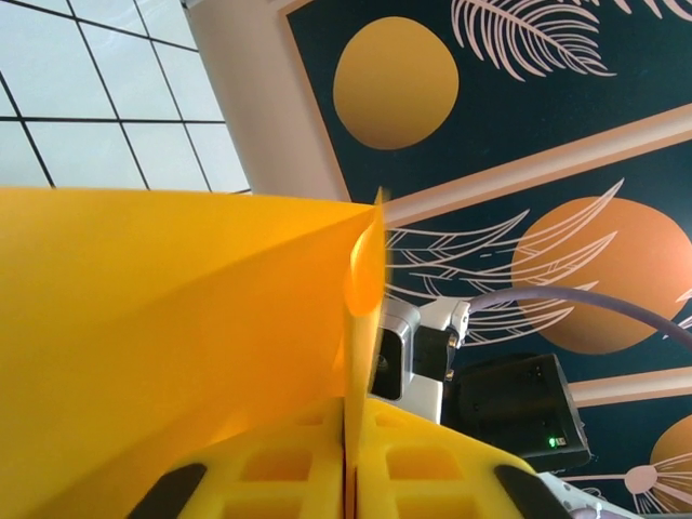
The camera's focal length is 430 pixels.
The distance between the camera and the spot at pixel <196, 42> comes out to 59.1 cm.
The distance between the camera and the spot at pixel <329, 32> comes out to 62.0 cm.
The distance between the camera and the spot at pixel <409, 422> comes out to 7.7 cm.
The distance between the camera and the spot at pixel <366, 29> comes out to 60.6 cm.
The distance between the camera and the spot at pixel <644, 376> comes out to 62.1 cm.
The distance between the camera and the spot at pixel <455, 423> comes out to 26.2 cm.
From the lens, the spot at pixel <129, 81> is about 45.4 cm away.
